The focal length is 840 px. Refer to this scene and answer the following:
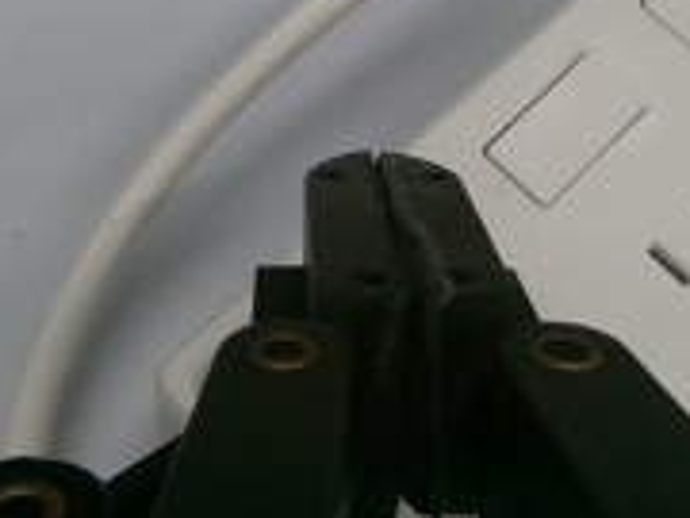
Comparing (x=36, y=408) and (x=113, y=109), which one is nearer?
(x=36, y=408)

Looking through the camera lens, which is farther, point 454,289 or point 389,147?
point 389,147

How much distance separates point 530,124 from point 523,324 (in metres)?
0.058

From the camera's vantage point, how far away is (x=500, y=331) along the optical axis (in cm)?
8.0

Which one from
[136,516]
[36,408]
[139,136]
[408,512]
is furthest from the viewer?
[139,136]

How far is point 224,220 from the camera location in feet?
0.489

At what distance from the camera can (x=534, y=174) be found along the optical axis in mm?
130

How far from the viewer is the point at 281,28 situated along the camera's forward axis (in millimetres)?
135

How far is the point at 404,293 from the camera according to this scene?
0.274 feet

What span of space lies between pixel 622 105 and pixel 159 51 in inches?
3.37

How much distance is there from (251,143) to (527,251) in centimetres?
5.7

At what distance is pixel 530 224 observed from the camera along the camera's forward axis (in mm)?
127

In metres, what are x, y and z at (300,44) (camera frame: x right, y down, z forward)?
(-0.007, -0.035, 0.135)

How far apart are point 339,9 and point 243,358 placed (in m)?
0.082

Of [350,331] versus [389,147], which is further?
[389,147]

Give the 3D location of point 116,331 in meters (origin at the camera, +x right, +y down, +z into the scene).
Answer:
(-0.038, 0.012, 0.139)

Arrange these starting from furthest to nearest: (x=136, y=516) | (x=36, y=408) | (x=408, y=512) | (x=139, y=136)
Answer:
(x=139, y=136), (x=36, y=408), (x=408, y=512), (x=136, y=516)

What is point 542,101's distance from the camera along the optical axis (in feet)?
0.442

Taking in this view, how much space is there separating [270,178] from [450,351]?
8.1cm

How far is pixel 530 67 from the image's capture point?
137mm

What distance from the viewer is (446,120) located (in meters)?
0.132

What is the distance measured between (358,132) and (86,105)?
51mm

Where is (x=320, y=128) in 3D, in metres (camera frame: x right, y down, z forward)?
(-0.005, -0.025, 0.158)
